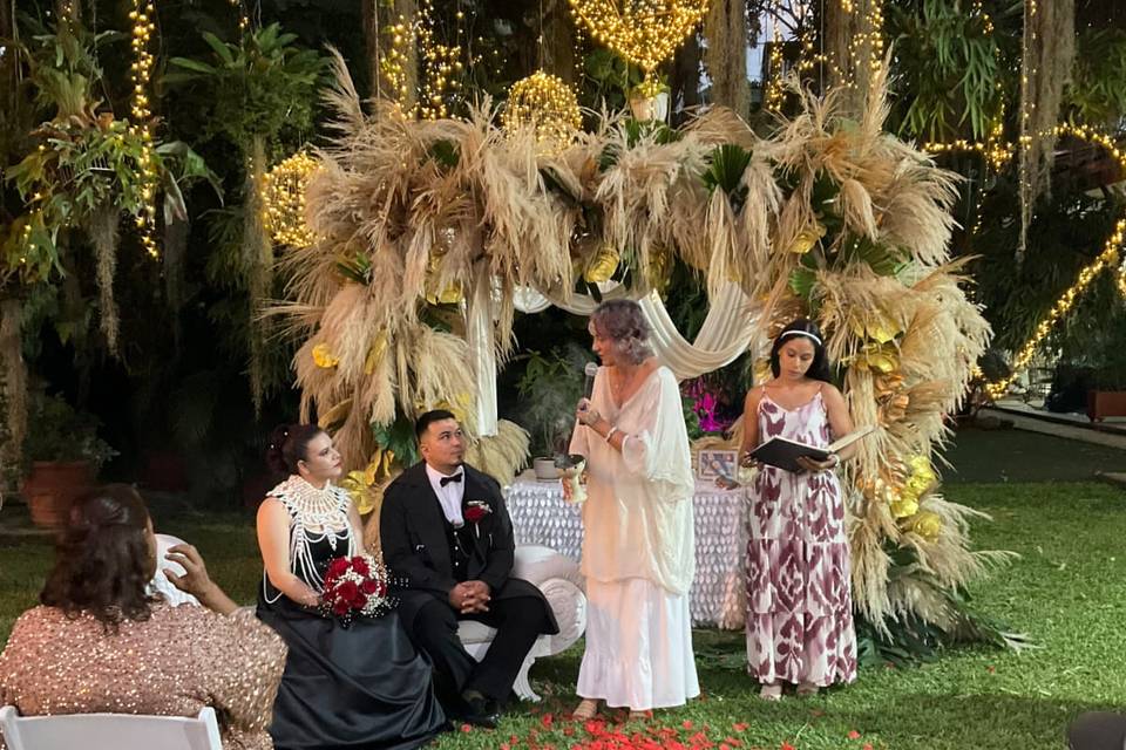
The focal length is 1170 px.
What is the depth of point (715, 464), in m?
6.328
